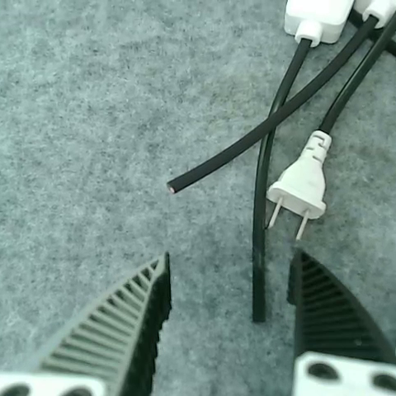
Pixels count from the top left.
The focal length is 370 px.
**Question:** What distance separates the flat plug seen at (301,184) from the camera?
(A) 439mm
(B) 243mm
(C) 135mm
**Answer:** C

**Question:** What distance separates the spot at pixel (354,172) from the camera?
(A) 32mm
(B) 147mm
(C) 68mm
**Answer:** B

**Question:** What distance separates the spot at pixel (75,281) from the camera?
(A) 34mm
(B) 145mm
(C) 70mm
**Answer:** B

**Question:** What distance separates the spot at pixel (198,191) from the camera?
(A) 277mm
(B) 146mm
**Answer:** B

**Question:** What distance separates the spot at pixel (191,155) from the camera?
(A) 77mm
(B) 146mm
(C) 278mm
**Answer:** B

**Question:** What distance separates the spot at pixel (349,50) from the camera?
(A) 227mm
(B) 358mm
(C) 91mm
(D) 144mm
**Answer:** D

